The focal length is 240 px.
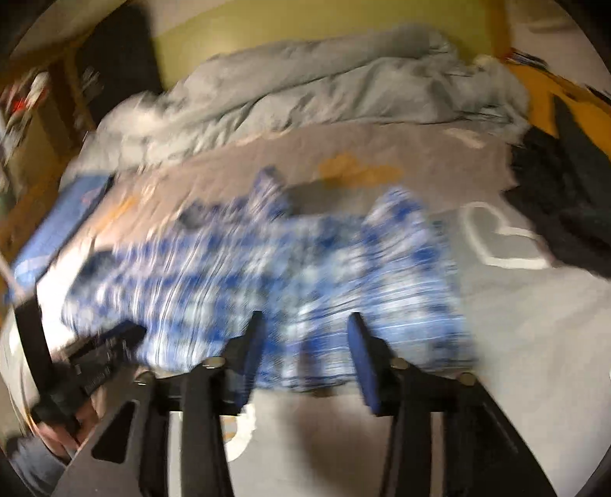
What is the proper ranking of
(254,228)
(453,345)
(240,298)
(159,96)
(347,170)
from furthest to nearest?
(159,96)
(347,170)
(254,228)
(240,298)
(453,345)

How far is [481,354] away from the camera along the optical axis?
133mm

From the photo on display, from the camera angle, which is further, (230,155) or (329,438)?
(230,155)

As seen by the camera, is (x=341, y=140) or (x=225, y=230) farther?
(x=341, y=140)

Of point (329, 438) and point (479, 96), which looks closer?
point (329, 438)

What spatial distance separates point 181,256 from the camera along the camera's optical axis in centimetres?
25.3

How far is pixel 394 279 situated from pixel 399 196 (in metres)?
0.086

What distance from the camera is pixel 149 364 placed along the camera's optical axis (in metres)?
0.181

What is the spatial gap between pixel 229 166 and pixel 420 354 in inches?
19.77

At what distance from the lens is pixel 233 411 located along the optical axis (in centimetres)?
6.1

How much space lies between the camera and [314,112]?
0.510 metres

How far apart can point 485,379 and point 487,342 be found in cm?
3.2

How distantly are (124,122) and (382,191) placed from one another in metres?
0.871

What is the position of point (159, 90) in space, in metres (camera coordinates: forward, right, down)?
(0.747, -0.654, -0.722)

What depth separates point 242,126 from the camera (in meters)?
0.558

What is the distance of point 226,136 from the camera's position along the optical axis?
569 millimetres

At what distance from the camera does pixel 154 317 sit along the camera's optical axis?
0.198 metres

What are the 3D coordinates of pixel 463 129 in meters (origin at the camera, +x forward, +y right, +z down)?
(0.450, 0.400, -0.305)

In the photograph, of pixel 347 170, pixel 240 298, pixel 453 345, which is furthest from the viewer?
pixel 347 170

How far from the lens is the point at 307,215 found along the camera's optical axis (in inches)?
12.16

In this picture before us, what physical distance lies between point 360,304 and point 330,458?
0.384ft

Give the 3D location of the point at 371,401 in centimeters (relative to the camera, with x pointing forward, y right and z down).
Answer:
(6.6, 2.2, 5.1)

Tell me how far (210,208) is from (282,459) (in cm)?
35.9
